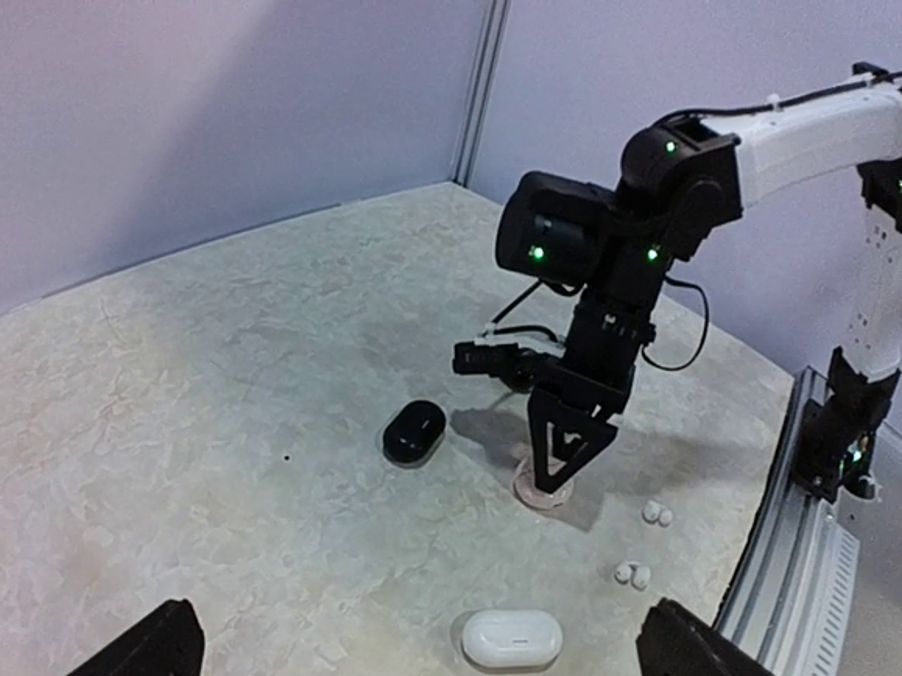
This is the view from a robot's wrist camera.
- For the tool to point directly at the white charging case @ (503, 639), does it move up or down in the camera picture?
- down
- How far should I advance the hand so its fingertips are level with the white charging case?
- 14.0 centimeters
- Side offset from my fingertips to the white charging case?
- right 5.3 centimeters
